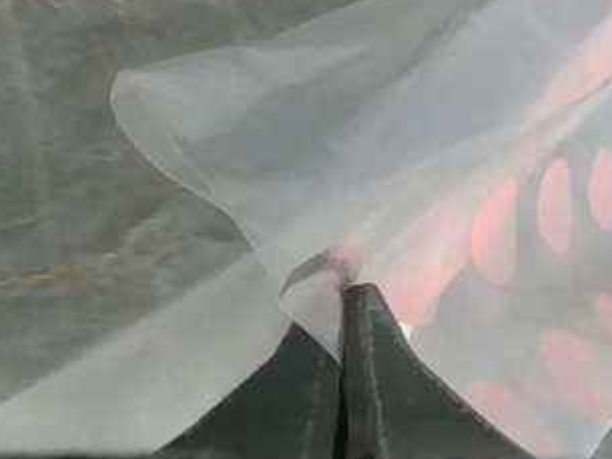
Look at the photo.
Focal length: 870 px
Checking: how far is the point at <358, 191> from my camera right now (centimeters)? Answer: 23.8 cm.
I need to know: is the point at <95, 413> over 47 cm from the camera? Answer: No.
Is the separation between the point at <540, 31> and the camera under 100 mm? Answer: No.
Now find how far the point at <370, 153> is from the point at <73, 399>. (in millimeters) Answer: 100 mm.
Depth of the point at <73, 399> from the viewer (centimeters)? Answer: 21.2 cm.
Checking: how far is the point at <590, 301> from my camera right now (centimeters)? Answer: 28.9 cm.
